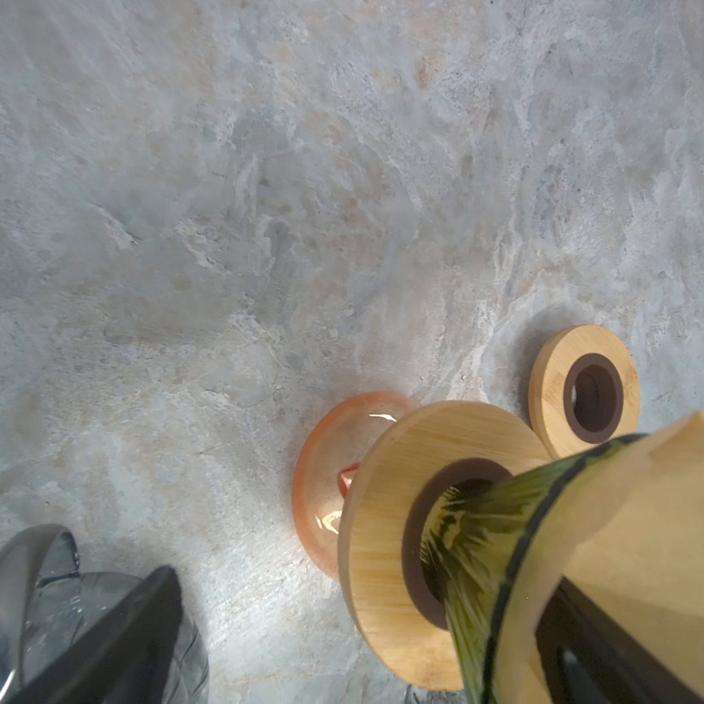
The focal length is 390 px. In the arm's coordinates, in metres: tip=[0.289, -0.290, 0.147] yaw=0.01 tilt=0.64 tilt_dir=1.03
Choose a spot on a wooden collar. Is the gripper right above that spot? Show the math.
Wooden collar: pixel (385, 487)
Where the gripper would land: (267, 474)
Error right in the image ≈ 0.025 m
Error up in the image ≈ 0.012 m, ignoring height (the point only appears below the landing spot because of the viewpoint)
Image right, in the arm's axes = (cos(yaw), sin(yaw)) = (cos(0.01), sin(0.01)) = (1.000, 0.010)
Image up, in the arm's axes = (-sin(yaw), cos(yaw)) = (-0.010, 1.000)
Move = error right · image right + error up · image up = 0.025 · (1.000, 0.010) + 0.012 · (-0.010, 1.000) = (0.025, 0.012) m
Target = tip + move = (0.289, -0.290) + (0.025, 0.012) = (0.314, -0.278) m
Distance to move = √(0.025² + 0.012²) = 0.028 m
Lined up (within 0.02 m)? 0.028 ≥ 0.02, so no
